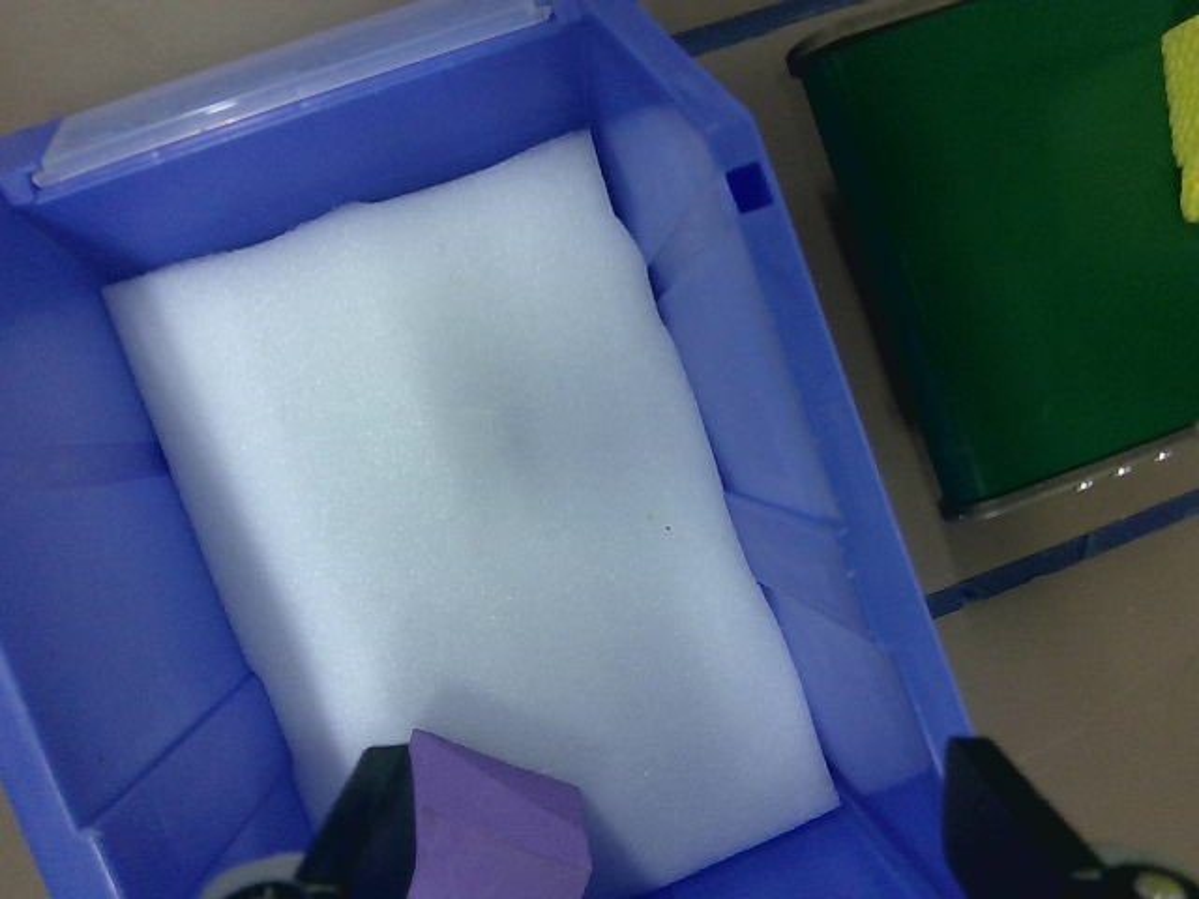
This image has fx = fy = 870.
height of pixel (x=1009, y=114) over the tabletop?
roughly 6.7 centimetres
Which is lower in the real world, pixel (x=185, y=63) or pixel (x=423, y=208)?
pixel (x=185, y=63)
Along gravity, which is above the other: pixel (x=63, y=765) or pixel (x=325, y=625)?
pixel (x=63, y=765)
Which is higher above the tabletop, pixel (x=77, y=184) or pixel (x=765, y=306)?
pixel (x=765, y=306)
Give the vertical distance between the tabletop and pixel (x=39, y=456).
roughly 9.3 centimetres
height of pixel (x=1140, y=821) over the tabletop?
roughly 0.0 centimetres
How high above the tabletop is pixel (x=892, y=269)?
roughly 6.3 centimetres
